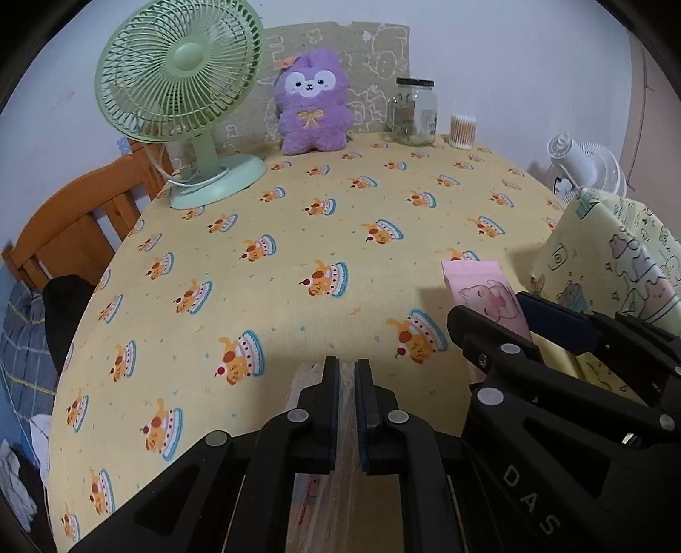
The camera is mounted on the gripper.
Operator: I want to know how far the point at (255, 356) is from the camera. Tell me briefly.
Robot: Somewhere near 6.3 in.
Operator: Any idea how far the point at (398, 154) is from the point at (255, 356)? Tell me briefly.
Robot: roughly 15.4 in
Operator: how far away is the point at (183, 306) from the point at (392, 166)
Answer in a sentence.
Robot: It comes to 13.0 in.
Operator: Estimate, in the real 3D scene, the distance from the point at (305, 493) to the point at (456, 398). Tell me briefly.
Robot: Approximately 3.8 in.
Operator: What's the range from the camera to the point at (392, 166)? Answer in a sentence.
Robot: The camera is 13.8 in from the point at (392, 166).
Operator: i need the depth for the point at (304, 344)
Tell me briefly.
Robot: Roughly 6.5 in from the viewpoint.
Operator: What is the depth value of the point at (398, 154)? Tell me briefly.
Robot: Close to 15.3 in.
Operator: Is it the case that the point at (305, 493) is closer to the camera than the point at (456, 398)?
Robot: yes
